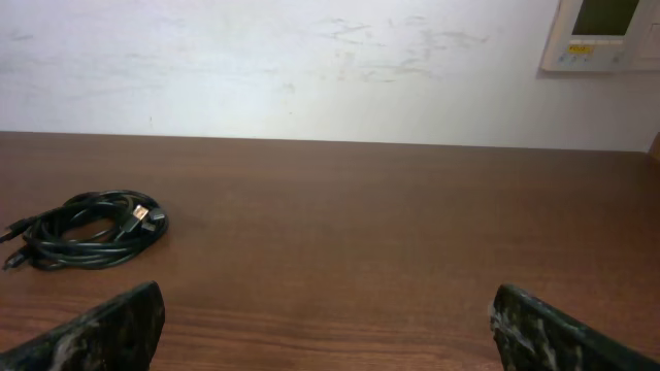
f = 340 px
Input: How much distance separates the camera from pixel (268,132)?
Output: 62.6 cm, roughly.
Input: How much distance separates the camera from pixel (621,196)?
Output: 47.5 cm, roughly.
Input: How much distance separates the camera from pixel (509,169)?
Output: 54.3 cm, roughly.
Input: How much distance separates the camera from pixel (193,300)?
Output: 30.6 cm, roughly.
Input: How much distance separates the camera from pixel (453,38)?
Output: 53.3 cm, roughly.
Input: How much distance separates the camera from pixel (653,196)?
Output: 47.6 cm, roughly.
